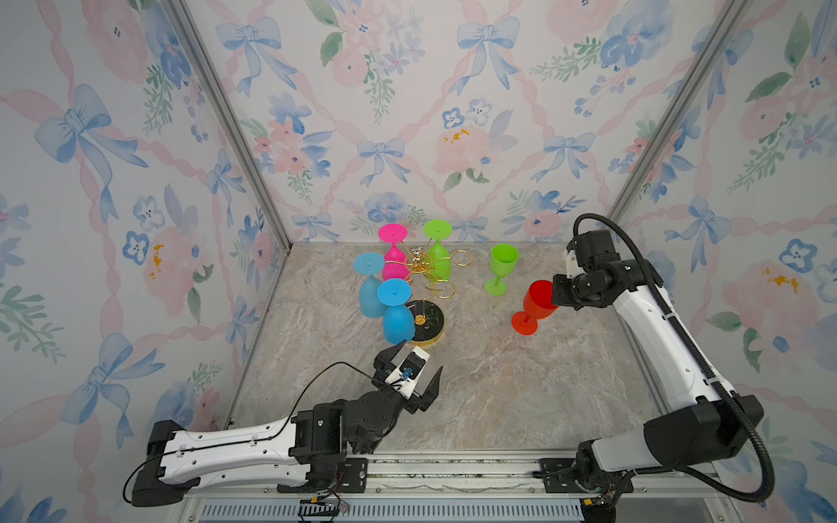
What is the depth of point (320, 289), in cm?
110.5
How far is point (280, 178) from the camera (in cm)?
104.4
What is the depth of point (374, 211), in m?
1.15
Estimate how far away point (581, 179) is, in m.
1.06
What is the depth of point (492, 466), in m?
0.78
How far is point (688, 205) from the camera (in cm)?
84.9
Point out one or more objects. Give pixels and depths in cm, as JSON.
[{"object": "teal blue wine glass", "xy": [370, 264], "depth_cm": 77.3}, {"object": "pink wine glass", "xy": [396, 265], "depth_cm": 77.2}]
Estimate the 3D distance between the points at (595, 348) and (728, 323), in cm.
31.3
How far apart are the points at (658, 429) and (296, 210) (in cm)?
113.4
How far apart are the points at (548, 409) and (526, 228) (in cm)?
64.8
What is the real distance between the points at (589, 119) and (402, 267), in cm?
67.6
